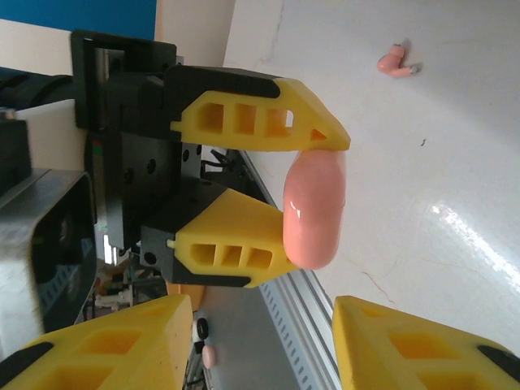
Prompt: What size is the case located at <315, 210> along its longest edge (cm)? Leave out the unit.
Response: 4.3

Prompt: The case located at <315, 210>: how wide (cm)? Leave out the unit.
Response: 2.1

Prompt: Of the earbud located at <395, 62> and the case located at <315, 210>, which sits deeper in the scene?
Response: earbud

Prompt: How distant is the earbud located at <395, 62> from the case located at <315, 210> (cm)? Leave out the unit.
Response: 19.6

